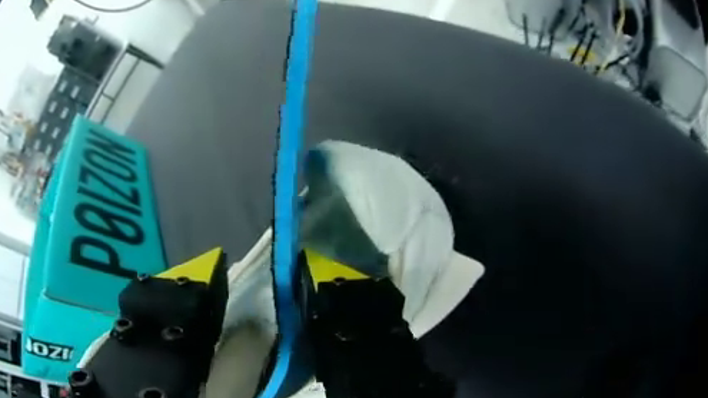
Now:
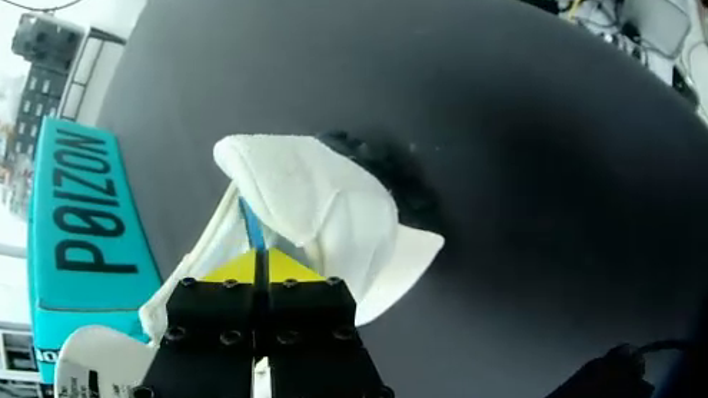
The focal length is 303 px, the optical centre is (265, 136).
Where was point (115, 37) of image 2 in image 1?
[151, 58]
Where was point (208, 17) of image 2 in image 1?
[260, 47]
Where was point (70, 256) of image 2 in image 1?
[86, 253]
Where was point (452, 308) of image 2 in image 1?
[482, 334]
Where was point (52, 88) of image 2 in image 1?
[80, 94]
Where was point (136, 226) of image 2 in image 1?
[156, 238]
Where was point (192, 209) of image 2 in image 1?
[221, 227]
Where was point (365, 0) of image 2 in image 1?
[419, 46]
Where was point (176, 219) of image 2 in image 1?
[202, 236]
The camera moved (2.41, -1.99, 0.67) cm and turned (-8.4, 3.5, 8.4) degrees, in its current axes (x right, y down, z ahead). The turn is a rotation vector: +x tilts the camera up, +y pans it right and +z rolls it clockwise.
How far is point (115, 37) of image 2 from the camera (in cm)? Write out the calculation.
Match in image 1: (151, 58)
Lens distortion: too large to triangulate
Estimated depth ≈ 246.1 cm
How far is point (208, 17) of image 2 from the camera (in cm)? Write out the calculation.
Match in image 1: (260, 47)
Lens distortion: too large to triangulate
Estimated depth ≈ 39.9 cm
